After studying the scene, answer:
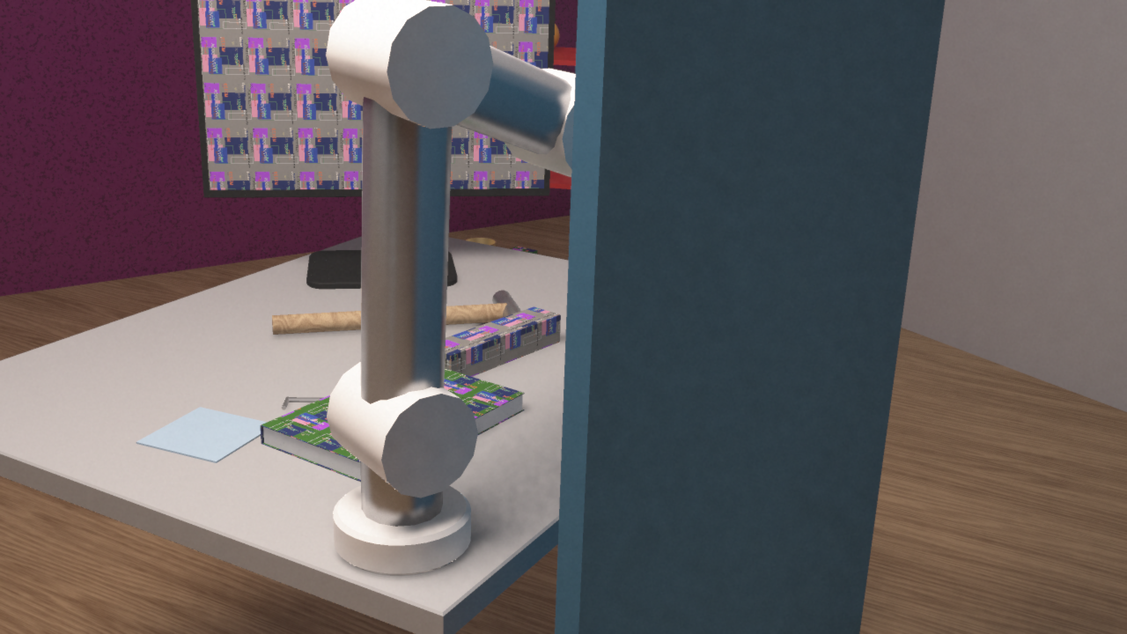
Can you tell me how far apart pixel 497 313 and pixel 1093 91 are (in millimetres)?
2220

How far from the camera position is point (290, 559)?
3.386 ft

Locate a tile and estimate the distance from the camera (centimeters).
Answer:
(205, 435), 125.1 centimeters

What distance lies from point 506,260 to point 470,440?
90.5cm

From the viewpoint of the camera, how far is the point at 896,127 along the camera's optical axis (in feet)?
4.715

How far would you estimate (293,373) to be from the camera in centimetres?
142.3

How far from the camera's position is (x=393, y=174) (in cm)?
92.4

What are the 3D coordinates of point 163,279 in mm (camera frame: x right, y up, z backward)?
(-1342, 126, -4016)

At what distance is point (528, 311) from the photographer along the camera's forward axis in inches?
61.01

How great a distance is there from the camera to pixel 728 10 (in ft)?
2.971

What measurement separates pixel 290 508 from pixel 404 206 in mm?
346

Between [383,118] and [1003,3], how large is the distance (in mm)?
2860

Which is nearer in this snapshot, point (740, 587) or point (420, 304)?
point (420, 304)

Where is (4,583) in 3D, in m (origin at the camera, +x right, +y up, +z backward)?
(-1.052, -0.502, -2.255)

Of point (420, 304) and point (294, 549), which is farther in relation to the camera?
point (294, 549)

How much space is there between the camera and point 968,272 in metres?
3.567

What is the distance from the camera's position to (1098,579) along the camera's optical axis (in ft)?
7.874

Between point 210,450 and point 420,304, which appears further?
point 210,450
